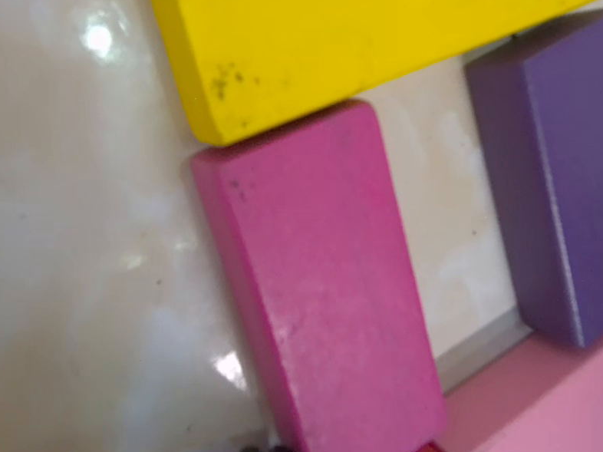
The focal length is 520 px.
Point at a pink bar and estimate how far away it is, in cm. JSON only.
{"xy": [298, 196], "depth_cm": 7.6}
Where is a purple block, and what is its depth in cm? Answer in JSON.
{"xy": [548, 87], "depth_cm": 9.4}
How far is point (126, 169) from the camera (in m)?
0.080
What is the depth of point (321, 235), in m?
0.079
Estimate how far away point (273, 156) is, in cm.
7.4
